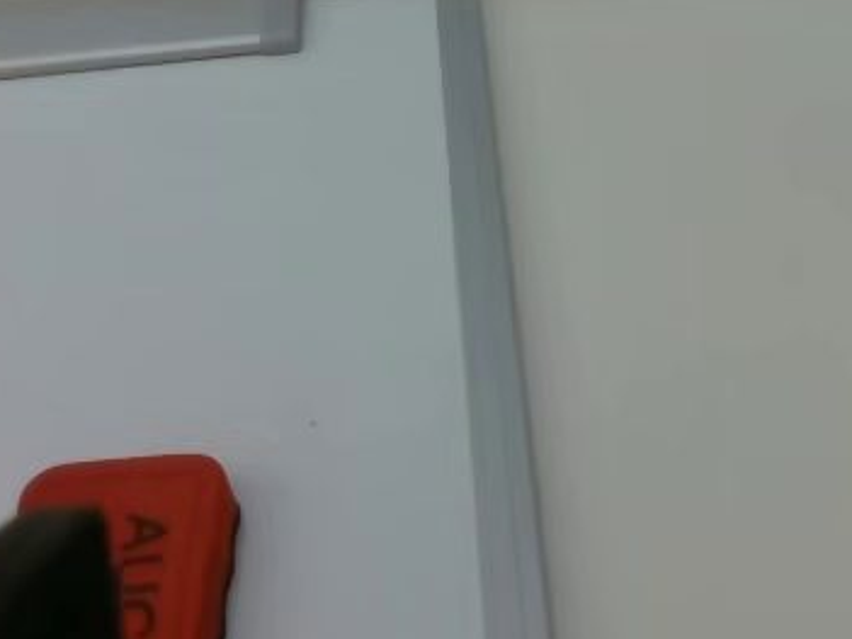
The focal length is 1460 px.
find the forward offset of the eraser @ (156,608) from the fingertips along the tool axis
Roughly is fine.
9 in.
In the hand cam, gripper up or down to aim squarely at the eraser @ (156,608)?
Down.
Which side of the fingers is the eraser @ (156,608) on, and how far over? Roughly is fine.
Left by 5 in.
